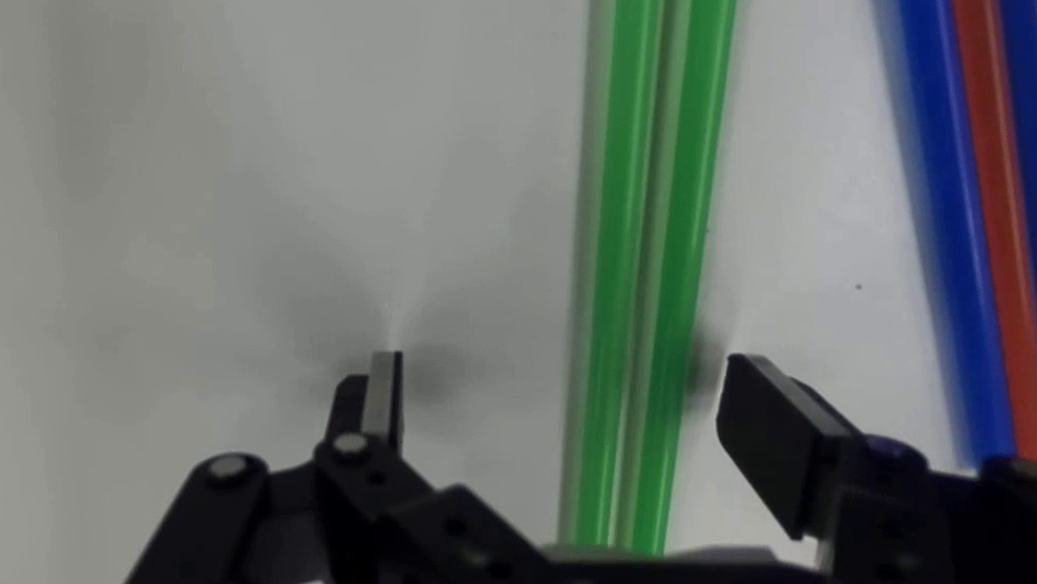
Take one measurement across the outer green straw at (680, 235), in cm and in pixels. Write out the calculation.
Physical span ≈ 1.2 cm
Opposite edges: (648, 231), (703, 238)
Span in pixels = √((703 - 648)² + (238 - 231)²) = 55 px
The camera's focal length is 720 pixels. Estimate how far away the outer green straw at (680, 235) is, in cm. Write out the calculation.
Depth = focal length × physical span / span in pixels = 720 × 1.2 / 55 = 15.7 cm
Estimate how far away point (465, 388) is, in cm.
16.4
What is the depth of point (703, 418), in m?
0.168
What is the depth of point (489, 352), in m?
0.161
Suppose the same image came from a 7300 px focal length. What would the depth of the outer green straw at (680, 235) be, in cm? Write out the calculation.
Depth = focal length × physical span / span in pixels = 7300 × 1.2 / 55 = 159.3 cm
